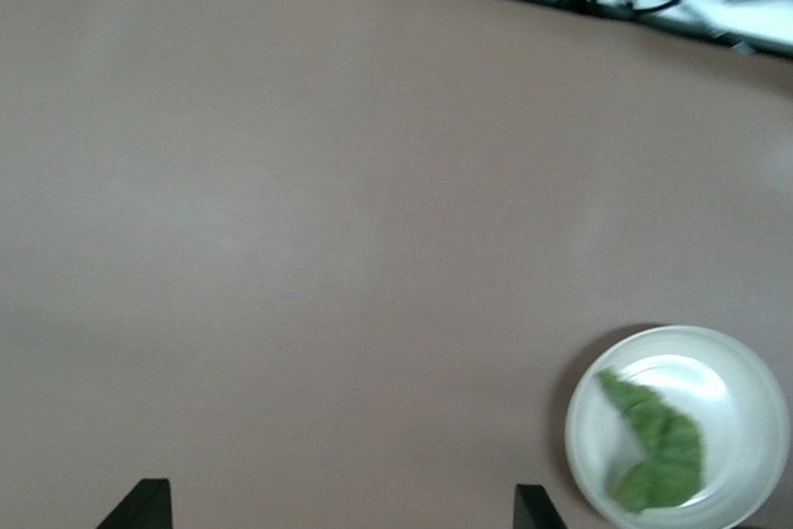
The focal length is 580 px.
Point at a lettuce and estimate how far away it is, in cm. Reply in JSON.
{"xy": [658, 444], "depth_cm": 53.3}
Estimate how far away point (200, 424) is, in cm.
56.7
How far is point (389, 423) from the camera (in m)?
0.562
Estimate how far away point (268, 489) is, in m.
0.565
